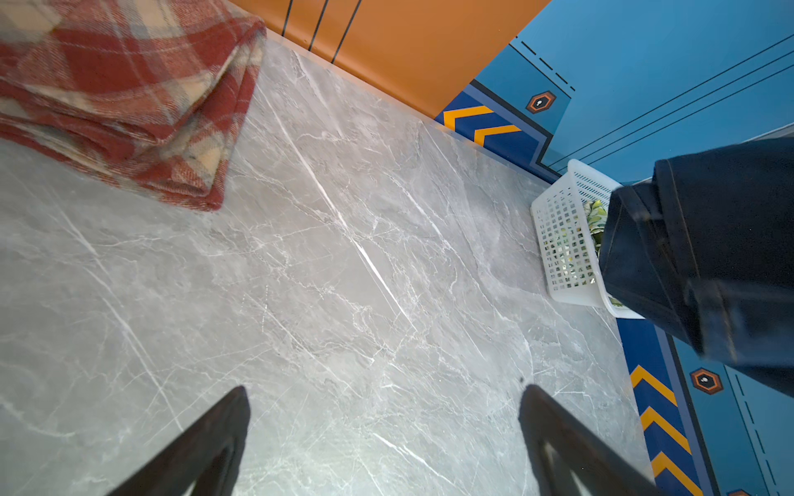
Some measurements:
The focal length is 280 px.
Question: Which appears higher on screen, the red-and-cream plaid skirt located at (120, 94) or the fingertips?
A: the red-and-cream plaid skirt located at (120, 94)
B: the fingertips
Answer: A

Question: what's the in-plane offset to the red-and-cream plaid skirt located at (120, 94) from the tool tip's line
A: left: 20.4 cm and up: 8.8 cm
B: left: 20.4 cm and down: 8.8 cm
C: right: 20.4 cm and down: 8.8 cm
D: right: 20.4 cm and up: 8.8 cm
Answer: A

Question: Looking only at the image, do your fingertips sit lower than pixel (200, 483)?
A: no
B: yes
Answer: A

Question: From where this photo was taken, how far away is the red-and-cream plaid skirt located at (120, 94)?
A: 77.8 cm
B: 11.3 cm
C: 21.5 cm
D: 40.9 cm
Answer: C

